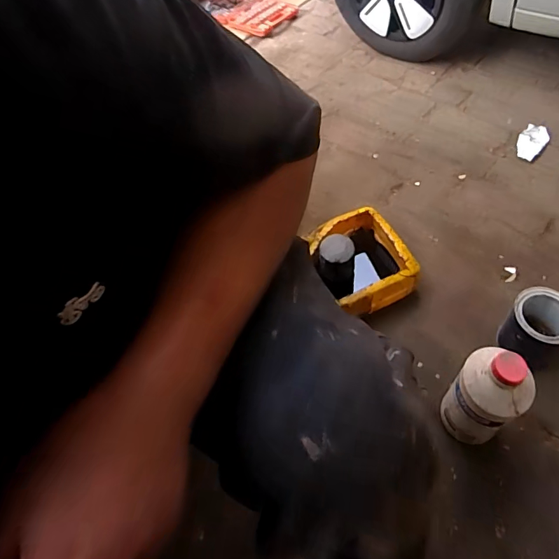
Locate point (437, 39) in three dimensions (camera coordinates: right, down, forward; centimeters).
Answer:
(51.6, -78.1, 124.0)

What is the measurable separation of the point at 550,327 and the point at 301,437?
636 millimetres

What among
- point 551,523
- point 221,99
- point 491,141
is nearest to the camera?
point 221,99

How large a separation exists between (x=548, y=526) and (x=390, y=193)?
73.0cm

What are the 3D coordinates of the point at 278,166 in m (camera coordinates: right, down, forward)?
(0.000, -0.083, 0.302)

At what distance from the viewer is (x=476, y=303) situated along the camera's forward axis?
85.3 cm

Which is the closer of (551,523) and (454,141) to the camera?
(551,523)

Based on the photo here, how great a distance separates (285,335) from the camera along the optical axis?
0.999 ft

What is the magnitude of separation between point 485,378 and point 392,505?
1.140 ft

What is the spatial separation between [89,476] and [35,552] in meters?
0.034

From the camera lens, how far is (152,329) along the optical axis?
0.266 meters

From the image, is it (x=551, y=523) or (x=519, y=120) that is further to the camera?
(x=519, y=120)

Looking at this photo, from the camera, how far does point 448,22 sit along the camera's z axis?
1179mm

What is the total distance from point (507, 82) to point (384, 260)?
32.09 inches

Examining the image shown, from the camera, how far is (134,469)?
24.7cm

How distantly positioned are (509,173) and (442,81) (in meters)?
0.456

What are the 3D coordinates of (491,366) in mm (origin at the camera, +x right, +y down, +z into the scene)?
(279, 113, 539)

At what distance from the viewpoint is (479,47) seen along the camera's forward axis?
1242mm

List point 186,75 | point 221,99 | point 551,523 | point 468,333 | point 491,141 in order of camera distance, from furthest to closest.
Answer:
point 491,141, point 468,333, point 551,523, point 221,99, point 186,75

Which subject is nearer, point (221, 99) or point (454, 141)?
point (221, 99)

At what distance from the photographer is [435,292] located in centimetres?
89.1

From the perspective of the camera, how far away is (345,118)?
1.239 metres

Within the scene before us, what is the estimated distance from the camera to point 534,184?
991 mm
